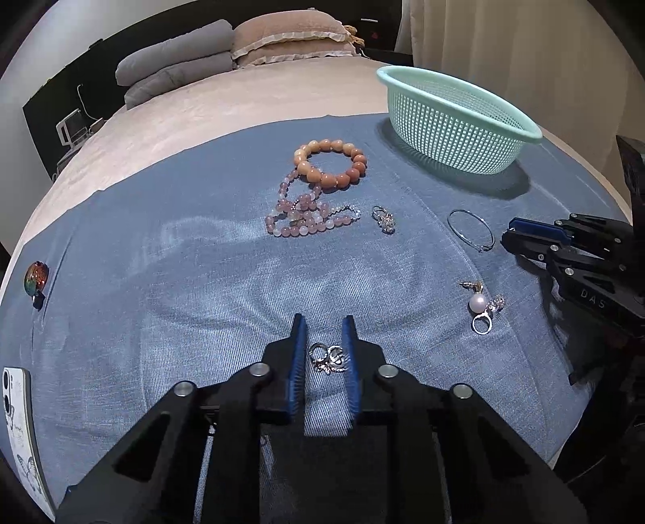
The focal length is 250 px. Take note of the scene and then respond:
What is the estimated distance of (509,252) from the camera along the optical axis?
0.15 meters

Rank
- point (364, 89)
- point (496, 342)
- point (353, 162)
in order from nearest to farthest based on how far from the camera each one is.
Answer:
point (496, 342)
point (353, 162)
point (364, 89)

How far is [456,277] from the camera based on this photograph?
13.8 centimetres

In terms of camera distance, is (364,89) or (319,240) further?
(364,89)

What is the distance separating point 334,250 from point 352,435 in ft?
0.35

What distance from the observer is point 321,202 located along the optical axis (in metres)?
0.18

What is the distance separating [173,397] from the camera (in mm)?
59

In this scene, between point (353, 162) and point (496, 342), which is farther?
point (353, 162)

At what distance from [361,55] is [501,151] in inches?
58.15

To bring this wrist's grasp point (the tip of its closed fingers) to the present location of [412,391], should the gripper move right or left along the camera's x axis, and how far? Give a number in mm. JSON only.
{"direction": "right", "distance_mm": 29}

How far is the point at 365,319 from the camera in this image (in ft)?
0.41

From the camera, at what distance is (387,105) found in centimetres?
34.5

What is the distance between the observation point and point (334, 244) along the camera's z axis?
0.515 feet

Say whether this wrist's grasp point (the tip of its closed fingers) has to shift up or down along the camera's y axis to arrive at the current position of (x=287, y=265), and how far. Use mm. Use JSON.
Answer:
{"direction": "up", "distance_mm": 33}

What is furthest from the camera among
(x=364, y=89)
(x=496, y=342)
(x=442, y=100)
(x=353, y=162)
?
(x=364, y=89)

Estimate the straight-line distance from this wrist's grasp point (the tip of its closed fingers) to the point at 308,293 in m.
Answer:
0.02

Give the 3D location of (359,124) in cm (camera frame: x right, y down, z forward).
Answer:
(5.0, -17.6, 28.0)

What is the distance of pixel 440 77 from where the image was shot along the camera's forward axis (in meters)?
0.26

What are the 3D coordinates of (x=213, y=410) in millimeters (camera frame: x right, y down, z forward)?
(-33, 46, 62)

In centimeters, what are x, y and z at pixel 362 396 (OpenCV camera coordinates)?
(1.3, 4.1, 6.8)

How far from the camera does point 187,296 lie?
13.5cm

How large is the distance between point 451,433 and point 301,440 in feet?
0.22

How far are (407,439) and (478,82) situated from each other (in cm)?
160.3

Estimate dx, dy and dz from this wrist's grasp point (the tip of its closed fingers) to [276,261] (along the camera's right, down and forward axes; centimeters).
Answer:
(-2.6, -3.5, 2.0)

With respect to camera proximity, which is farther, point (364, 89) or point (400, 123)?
point (364, 89)

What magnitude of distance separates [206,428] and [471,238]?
19.1cm

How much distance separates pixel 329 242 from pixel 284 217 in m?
0.04
